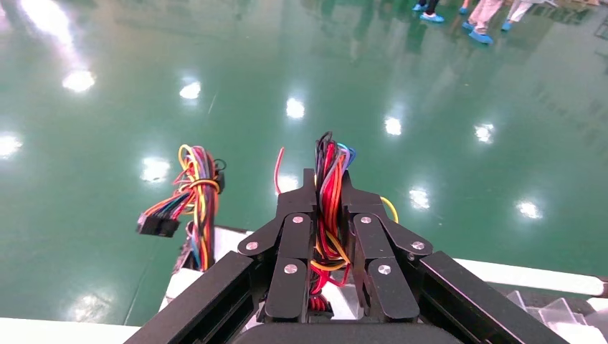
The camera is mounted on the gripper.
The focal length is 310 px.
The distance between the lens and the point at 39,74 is 1860 mm.
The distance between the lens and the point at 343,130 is 1901 mm.
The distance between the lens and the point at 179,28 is 2412 mm.
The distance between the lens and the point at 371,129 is 1939 mm.
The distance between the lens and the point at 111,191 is 1418 mm.
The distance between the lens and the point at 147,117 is 1754 mm.
